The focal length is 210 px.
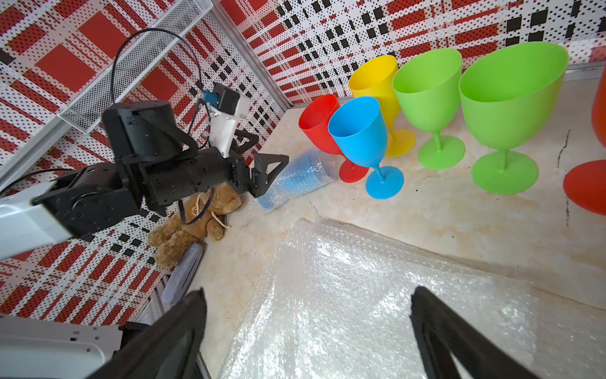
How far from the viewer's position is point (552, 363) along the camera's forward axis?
0.208 meters

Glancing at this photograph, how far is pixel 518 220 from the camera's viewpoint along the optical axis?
0.932 feet

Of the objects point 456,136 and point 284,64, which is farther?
point 284,64

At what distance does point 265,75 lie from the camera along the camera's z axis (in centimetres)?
81.4

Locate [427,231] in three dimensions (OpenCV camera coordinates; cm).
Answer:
(19.6, 6.7, 33.9)

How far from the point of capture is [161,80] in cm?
61.2

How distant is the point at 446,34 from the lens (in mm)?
443

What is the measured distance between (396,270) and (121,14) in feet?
2.723

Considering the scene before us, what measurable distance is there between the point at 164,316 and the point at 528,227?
39.5 centimetres

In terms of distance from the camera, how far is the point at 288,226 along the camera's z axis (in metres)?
0.515

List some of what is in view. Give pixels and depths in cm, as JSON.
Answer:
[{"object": "grey cloth", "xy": [183, 276], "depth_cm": 58.8}]

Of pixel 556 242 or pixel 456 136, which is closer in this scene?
pixel 556 242

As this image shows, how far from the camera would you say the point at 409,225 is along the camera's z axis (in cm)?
35.9

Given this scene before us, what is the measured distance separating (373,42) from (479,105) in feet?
1.322

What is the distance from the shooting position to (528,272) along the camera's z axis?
25.4 cm

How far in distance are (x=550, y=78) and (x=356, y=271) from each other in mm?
320

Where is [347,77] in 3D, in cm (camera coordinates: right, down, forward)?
(13.1, -31.7, 66.2)

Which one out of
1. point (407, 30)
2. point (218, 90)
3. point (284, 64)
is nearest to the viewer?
point (218, 90)
